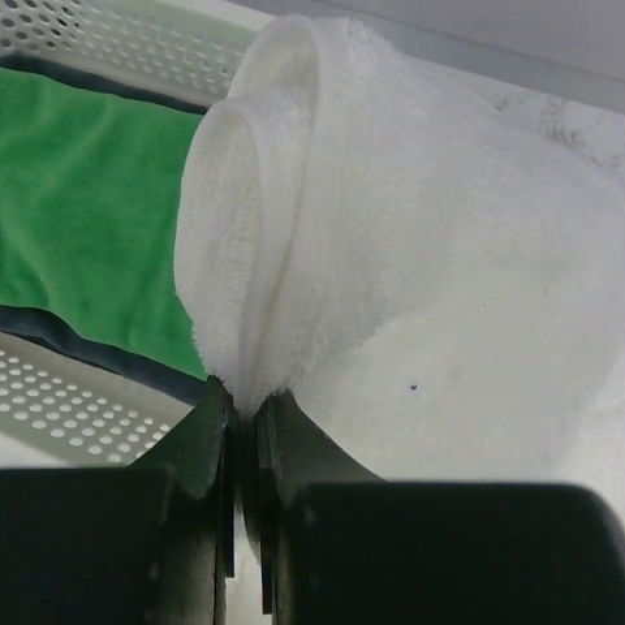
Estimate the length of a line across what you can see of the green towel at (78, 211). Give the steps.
Actual size ~ 13.2 cm
Opposite edges: (53, 313), (107, 96)
Size in pixels = sqrt((107 - 53)**2 + (313 - 96)**2) = 224 px
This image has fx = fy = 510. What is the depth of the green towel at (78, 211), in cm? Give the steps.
Distance from the camera = focal length * actual size / size in pixels = 510 * 13.2 / 224 = 30.1 cm
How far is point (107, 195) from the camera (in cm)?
29.9
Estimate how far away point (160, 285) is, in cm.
30.0
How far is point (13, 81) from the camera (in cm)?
28.3
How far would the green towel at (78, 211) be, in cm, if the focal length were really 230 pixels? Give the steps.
Distance from the camera = focal length * actual size / size in pixels = 230 * 13.2 / 224 = 13.6 cm
